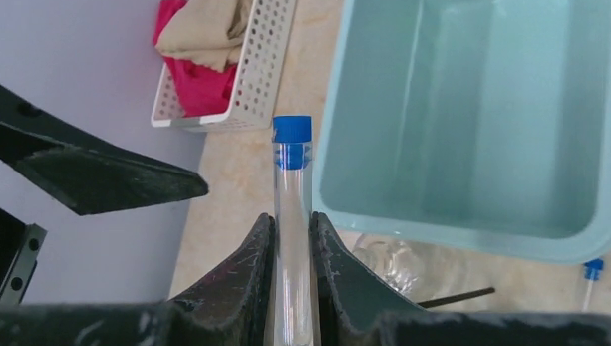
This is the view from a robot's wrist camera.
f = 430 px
Query: From where this photo was taken, how far away is the spot at pixel column 496, row 200? No need to be exact.
Result: 40 cm
Query: distance the spot at pixel column 67, row 48 and the spot at pixel column 488, row 168
No need to be exact.
Result: 58 cm
Query: I'd like to know which is nearer the camera: the spot at pixel column 264, row 182 or the spot at pixel column 488, row 168.
Result: the spot at pixel column 488, row 168
Query: what depth is the spot at pixel column 67, row 48 at
No need to be exact.
Result: 61 cm
Query: I'd like the distance from the camera to the spot at pixel column 409, row 192. No need to be exact.
Result: 44 cm
Query: How do the spot at pixel column 273, row 60 and the spot at pixel column 511, row 291 compare, which is closer to the camera?
Result: the spot at pixel column 511, row 291
